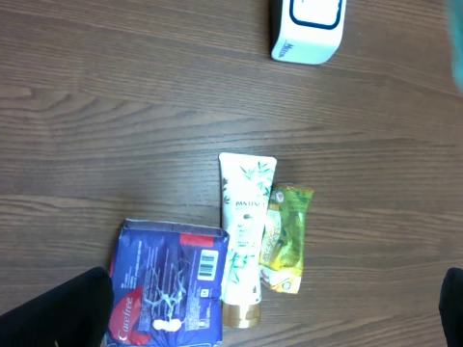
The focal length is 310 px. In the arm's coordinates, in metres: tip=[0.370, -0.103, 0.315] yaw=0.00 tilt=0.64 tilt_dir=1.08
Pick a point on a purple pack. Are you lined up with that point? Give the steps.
Purple pack: pixel (168, 261)
Spot straight below the gripper: (188, 226)
Gap right in the picture ≈ -0.022 m
Gap up in the picture ≈ -0.036 m
Picture right, in the arm's axes = (cos(yaw), sin(yaw)) = (cos(0.00), sin(0.00)) = (1.000, 0.000)
Picture up, in the arm's axes = (-sin(yaw), cos(yaw)) = (0.000, 1.000)
Move = gap right * picture right + gap up * picture up = -0.022 * (1.000, 0.000) + (-0.036) * (0.000, 1.000) = (-0.022, -0.036) m
Target = tip + move = (0.370, -0.103) + (-0.022, -0.036) = (0.348, -0.139) m
Distance to move = sqrt((-0.022)^2 + (-0.036)^2) = 0.042 m
Lined up (within 0.02 m)? 0.042 >= 0.02, so no
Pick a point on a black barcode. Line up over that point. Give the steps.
Black barcode: pixel (208, 258)
Spot straight below the gripper: (188, 226)
Gap right in the picture ≈ 0.021 m
Gap up in the picture ≈ -0.035 m
Picture right, in the arm's axes = (cos(yaw), sin(yaw)) = (cos(0.00), sin(0.00)) = (1.000, 0.000)
Picture up, in the arm's axes = (-sin(yaw), cos(yaw)) = (0.000, 1.000)
Move = gap right * picture right + gap up * picture up = 0.021 * (1.000, 0.000) + (-0.035) * (0.000, 1.000) = (0.021, -0.035) m
Target = tip + move = (0.370, -0.103) + (0.021, -0.035) = (0.391, -0.138) m
Distance to move = sqrt(0.021^2 + (-0.035)^2) = 0.041 m
Lined up already (within 0.02 m)? 0.041 >= 0.02, so no
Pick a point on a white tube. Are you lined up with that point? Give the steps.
White tube: pixel (247, 170)
Spot straight below the gripper: (188, 226)
Gap right in the picture ≈ 0.074 m
Gap up in the picture ≈ 0.072 m
Picture right, in the arm's axes = (cos(yaw), sin(yaw)) = (cos(0.00), sin(0.00)) = (1.000, 0.000)
Picture up, in the arm's axes = (-sin(yaw), cos(yaw)) = (0.000, 1.000)
Move = gap right * picture right + gap up * picture up = 0.074 * (1.000, 0.000) + 0.072 * (0.000, 1.000) = (0.074, 0.072) m
Target = tip + move = (0.370, -0.103) + (0.074, 0.072) = (0.444, -0.031) m
Distance to move = sqrt(0.074^2 + 0.072^2) = 0.103 m
Lined up (within 0.02 m)? 0.103 >= 0.02, so no
